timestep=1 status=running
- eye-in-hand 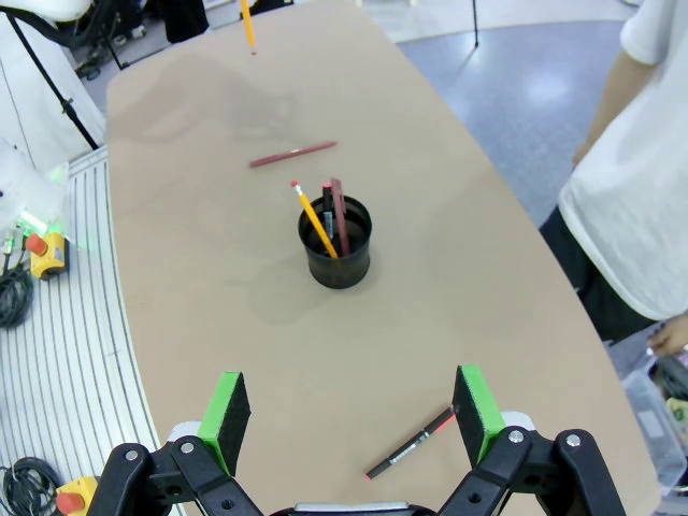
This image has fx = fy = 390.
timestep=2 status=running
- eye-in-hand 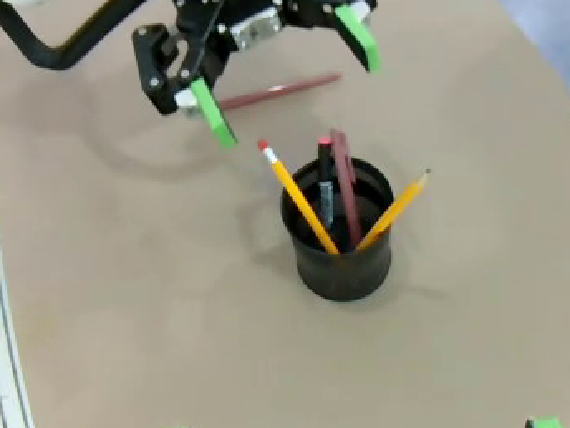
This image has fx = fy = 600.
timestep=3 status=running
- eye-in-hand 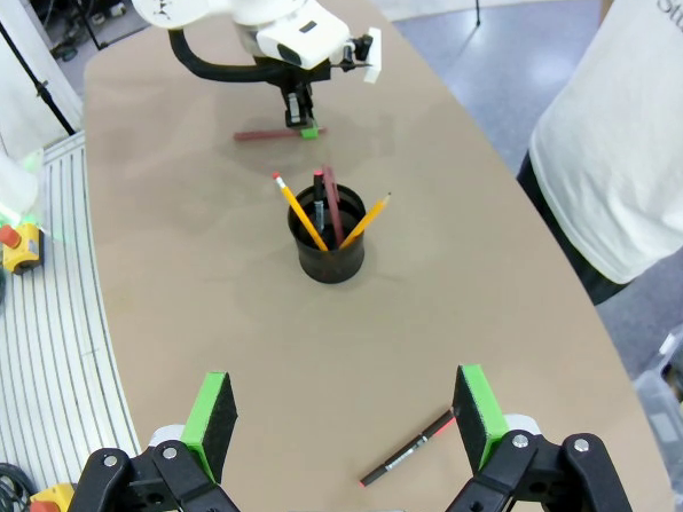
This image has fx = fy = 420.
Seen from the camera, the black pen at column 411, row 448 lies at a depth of 0.42 m.
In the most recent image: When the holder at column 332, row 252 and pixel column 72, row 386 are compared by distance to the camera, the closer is the holder at column 332, row 252.
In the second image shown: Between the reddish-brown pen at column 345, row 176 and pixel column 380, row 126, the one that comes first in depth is the reddish-brown pen at column 345, row 176.
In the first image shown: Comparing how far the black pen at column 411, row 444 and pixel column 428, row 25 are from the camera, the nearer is the black pen at column 411, row 444.
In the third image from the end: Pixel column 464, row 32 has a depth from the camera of 2.16 m.
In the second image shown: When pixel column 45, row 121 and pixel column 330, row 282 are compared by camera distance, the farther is pixel column 45, row 121.
